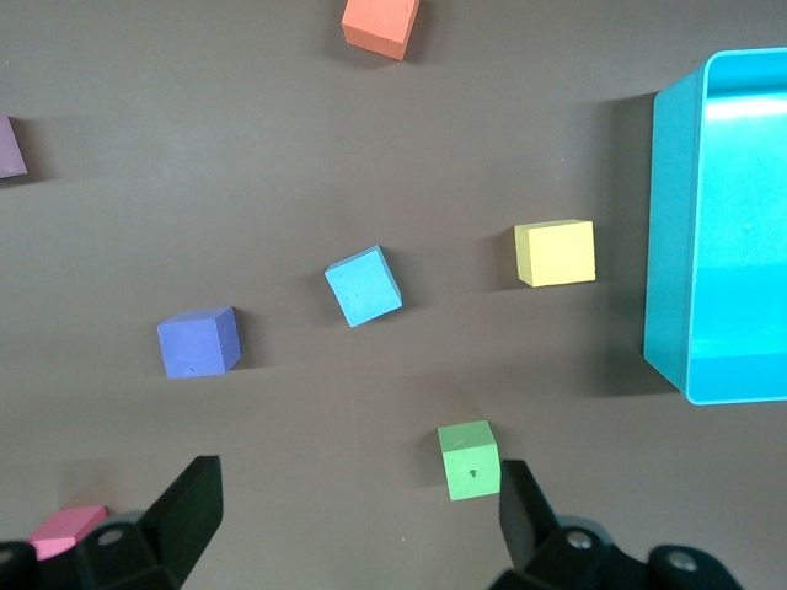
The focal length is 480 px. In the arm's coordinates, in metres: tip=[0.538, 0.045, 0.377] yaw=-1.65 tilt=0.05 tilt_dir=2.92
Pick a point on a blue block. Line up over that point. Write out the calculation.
Blue block: at (362, 282)
Going straight down, the gripper lands at: (384, 303)
Gap right in the picture ≈ -0.022 m
Gap up in the picture ≈ 0.022 m
Picture right, in the arm's axes = (cos(yaw), sin(yaw)) = (cos(-1.65), sin(-1.65)) = (-0.079, -0.997)
Picture up, in the arm's axes = (-sin(yaw), cos(yaw)) = (0.997, -0.079)
Move = gap right · picture right + gap up · picture up = -0.022 · (-0.079, -0.997) + 0.022 · (0.997, -0.079) = (0.024, 0.020) m
Target = tip + move = (0.538, 0.045) + (0.024, 0.020) = (0.562, 0.065) m
Distance to move = √(0.024² + 0.020²) = 0.031 m
Already lined up (within 0.02 m)? 0.031 ≥ 0.02, so no
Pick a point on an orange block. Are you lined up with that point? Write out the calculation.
Orange block: at (378, 25)
Going straight down, the gripper lands at: (384, 303)
Gap right in the picture ≈ -0.002 m
Gap up in the picture ≈ 0.261 m
Picture right, in the arm's axes = (cos(yaw), sin(yaw)) = (cos(-1.65), sin(-1.65)) = (-0.079, -0.997)
Picture up, in the arm's axes = (-sin(yaw), cos(yaw)) = (0.997, -0.079)
Move = gap right · picture right + gap up · picture up = -0.002 · (-0.079, -0.997) + 0.261 · (0.997, -0.079) = (0.260, -0.019) m
Target = tip + move = (0.538, 0.045) + (0.260, -0.019) = (0.798, 0.026) m
Distance to move = √(0.260² + (-0.019)²) = 0.261 m
Lined up (within 0.02 m)? 0.261 ≥ 0.02, so no
